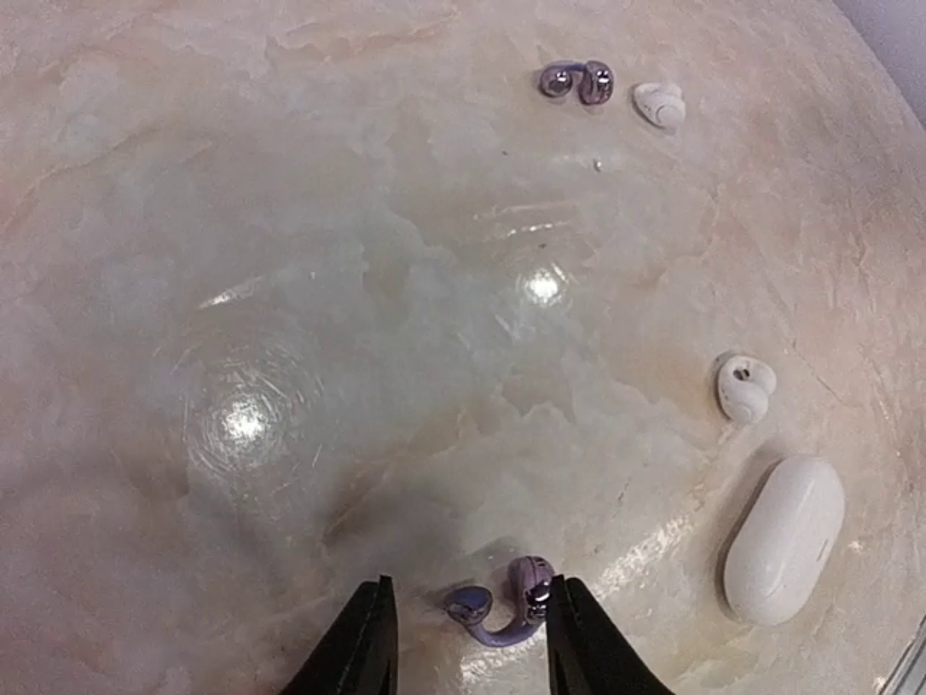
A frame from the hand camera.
Q1. Toward which side of the picture must the small shiny purple earbud at [596, 87] be pushed to come into line with the gripper?
A1. left

Q2. So, are my fingers currently right of the white earbud at [747, 382]? Return a boolean.
A2. false

Q3. The white earbud at [747, 382] doesn't move. Which direction in the frame, up or down, does the small shiny purple earbud at [596, 87] have to travel to reach it?
A3. down

